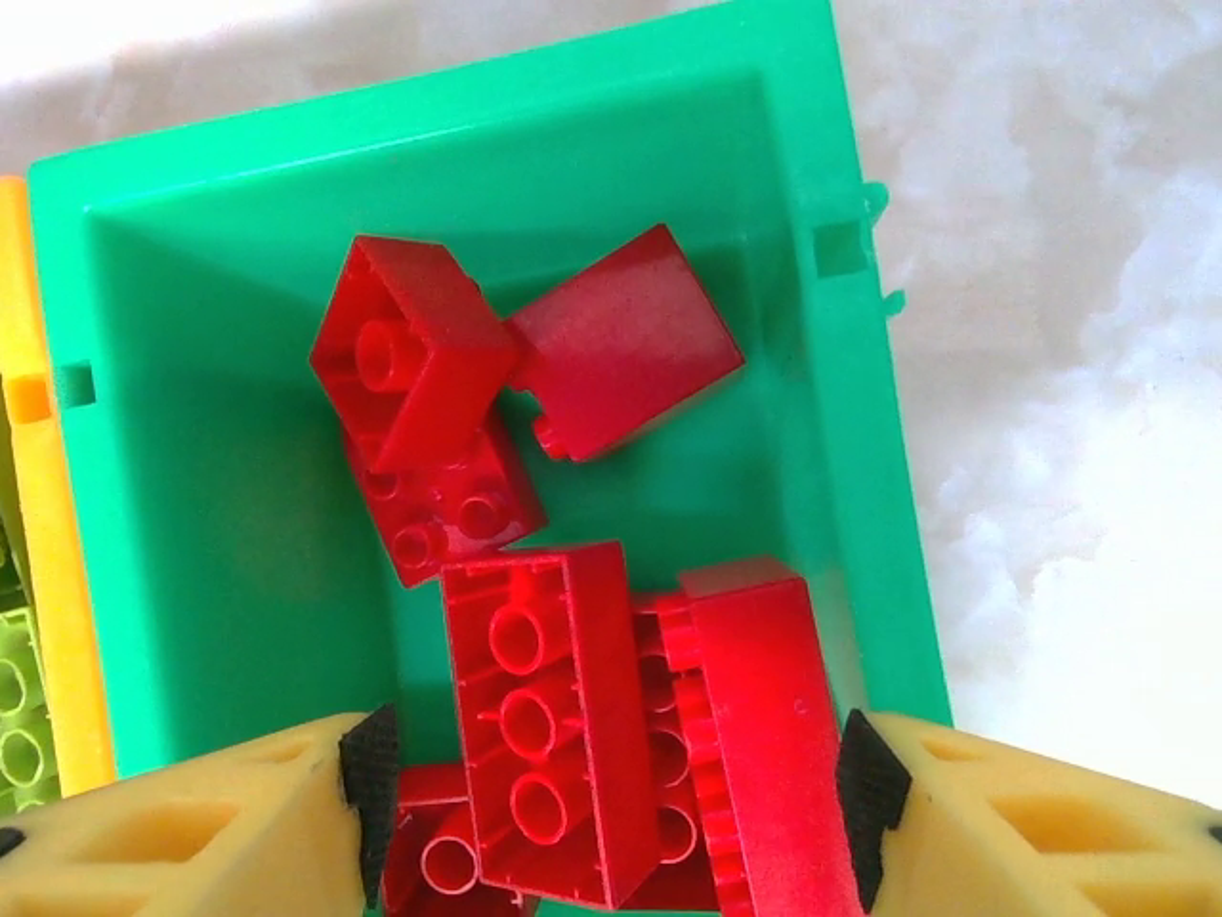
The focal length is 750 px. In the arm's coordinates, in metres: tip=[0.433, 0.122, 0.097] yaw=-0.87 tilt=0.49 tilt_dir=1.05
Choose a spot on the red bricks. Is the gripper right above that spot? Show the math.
Red bricks: at (545, 746)
Spot straight below the gripper: (666, 642)
Error right in the image ~ -0.021 m
Error up in the image ~ -0.015 m
Image right, in the arm's axes = (cos(yaw), sin(yaw)) = (cos(-0.87), sin(-0.87)) = (0.645, -0.764)
Image up, in the arm's axes = (-sin(yaw), cos(yaw)) = (0.764, 0.645)
Move = error right * image right + error up * image up = -0.021 * (0.645, -0.764) + (-0.015) * (0.764, 0.645) = (-0.025, 0.006) m
Target = tip + move = (0.433, 0.122) + (-0.025, 0.006) = (0.408, 0.128) m
Distance to move = sqrt((-0.025)**2 + 0.006**2) = 0.026 m
Lined up (within 0.02 m)? 0.026 >= 0.02, so no
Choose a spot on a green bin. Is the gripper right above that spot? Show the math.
Green bin: at (191, 478)
Spot straight below the gripper: (666, 642)
Error right in the image ~ -0.075 m
Error up in the image ~ 0.034 m
Image right, in the arm's axes = (cos(yaw), sin(yaw)) = (cos(-0.87), sin(-0.87)) = (0.645, -0.764)
Image up, in the arm's axes = (-sin(yaw), cos(yaw)) = (0.764, 0.645)
Move = error right * image right + error up * image up = -0.075 * (0.645, -0.764) + 0.034 * (0.764, 0.645) = (-0.022, 0.079) m
Target = tip + move = (0.433, 0.122) + (-0.022, 0.079) = (0.411, 0.201) m
Distance to move = sqrt((-0.022)**2 + 0.079**2) = 0.082 m
Lined up (within 0.02 m)? 0.082 >= 0.02, so no
